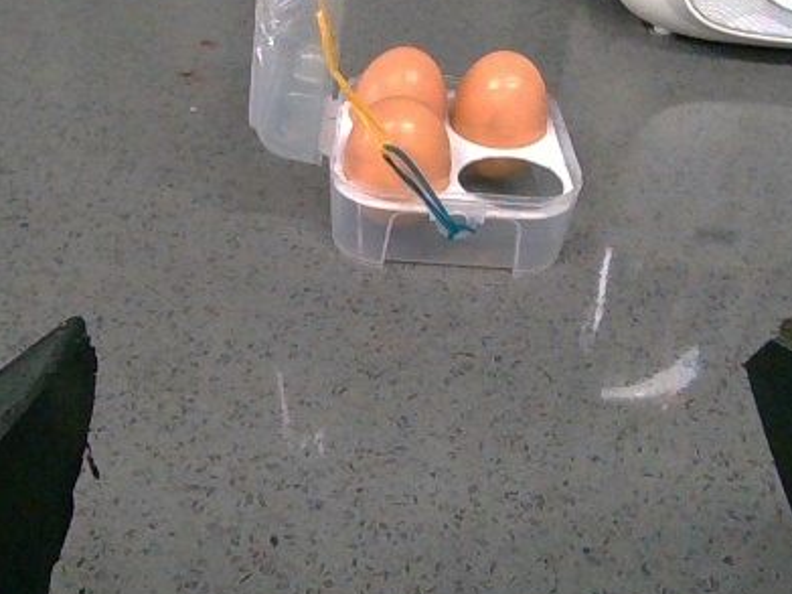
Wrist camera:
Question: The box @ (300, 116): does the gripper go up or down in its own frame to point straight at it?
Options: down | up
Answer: down

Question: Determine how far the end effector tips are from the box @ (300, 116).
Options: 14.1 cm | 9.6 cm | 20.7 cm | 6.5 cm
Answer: 20.7 cm

